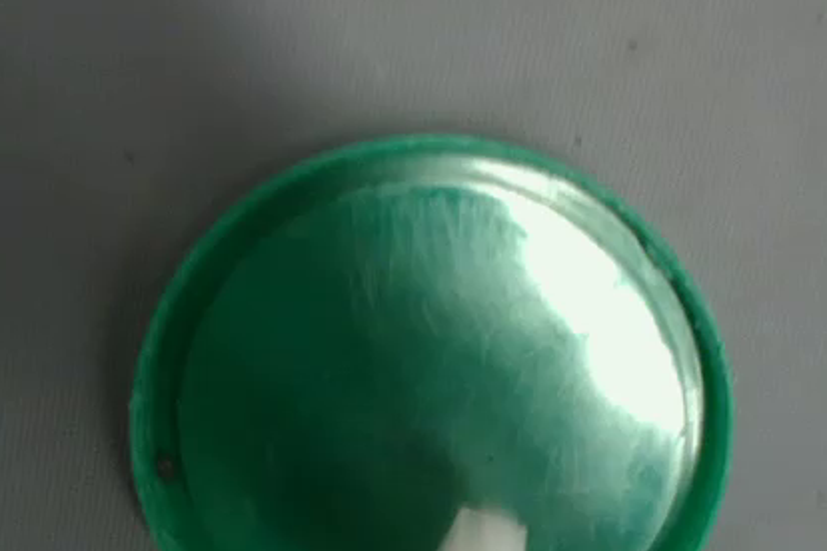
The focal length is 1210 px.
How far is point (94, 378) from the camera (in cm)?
17.5
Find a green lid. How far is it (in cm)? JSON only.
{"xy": [426, 326], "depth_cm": 17.5}
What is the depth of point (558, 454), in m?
0.181
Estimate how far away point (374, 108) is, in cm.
16.9
